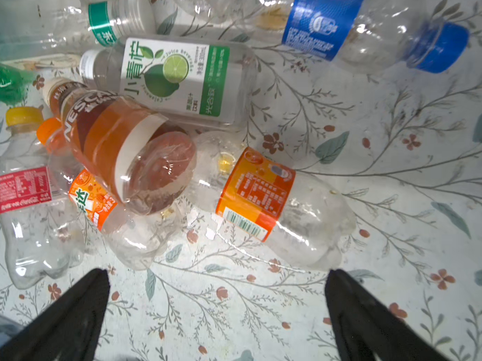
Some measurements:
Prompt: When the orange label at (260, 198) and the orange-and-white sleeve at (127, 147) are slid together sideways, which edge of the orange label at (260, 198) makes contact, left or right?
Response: Left

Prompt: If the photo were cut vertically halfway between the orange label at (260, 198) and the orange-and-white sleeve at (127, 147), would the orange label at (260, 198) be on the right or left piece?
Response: Right

